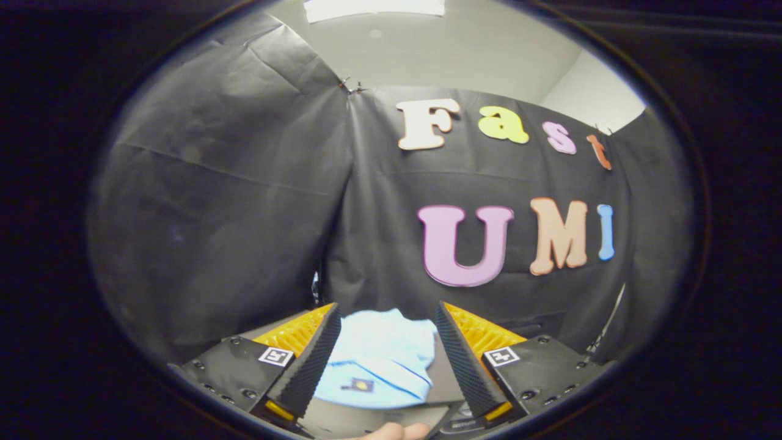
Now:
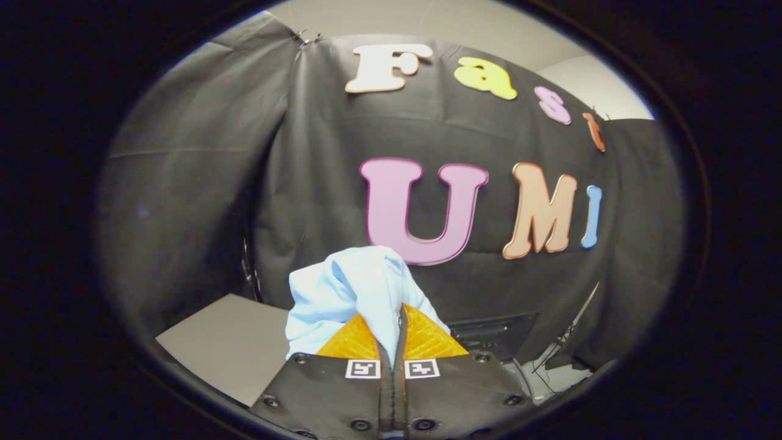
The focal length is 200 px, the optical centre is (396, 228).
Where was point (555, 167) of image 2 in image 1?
[565, 195]
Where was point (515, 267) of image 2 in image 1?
[543, 283]
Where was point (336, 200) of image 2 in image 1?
[400, 238]
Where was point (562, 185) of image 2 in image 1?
[573, 210]
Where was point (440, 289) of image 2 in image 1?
[483, 305]
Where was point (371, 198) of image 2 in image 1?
[427, 236]
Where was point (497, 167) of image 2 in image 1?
[519, 204]
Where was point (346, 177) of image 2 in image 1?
[405, 221]
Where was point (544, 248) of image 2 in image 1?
[565, 264]
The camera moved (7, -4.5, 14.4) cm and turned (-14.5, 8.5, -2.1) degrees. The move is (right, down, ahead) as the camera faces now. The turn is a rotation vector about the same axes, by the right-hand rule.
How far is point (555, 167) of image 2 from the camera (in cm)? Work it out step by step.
In image 1: (565, 195)
Lens distortion: too large to triangulate
Estimated depth ≈ 46.7 cm
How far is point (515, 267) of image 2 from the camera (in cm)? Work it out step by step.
In image 1: (543, 283)
Lens distortion: too large to triangulate
Estimated depth ≈ 51.8 cm
